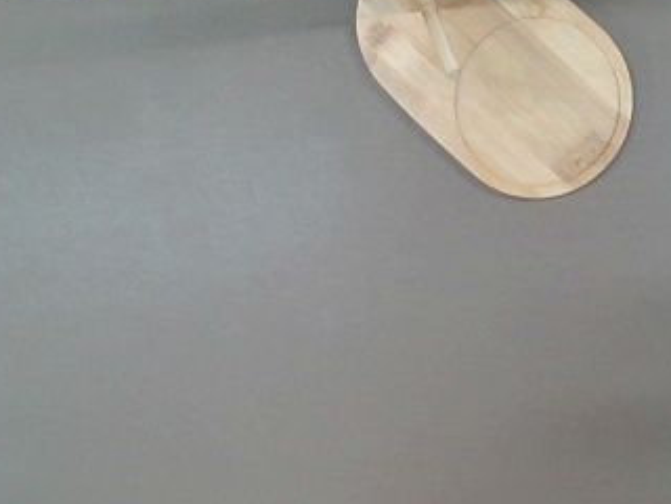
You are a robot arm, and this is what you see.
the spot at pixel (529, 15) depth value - 59.2 cm
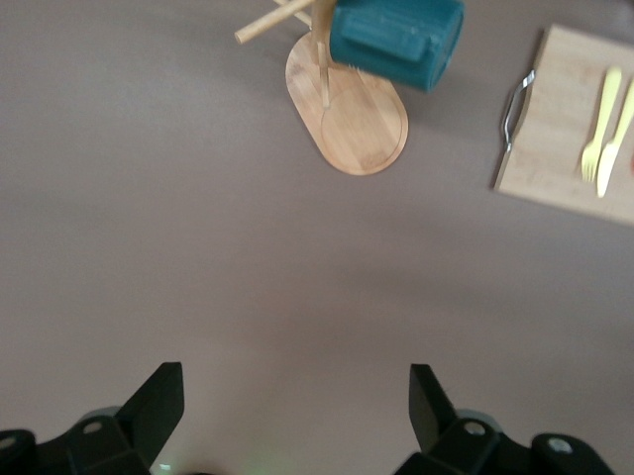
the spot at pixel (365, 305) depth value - 63.8 cm
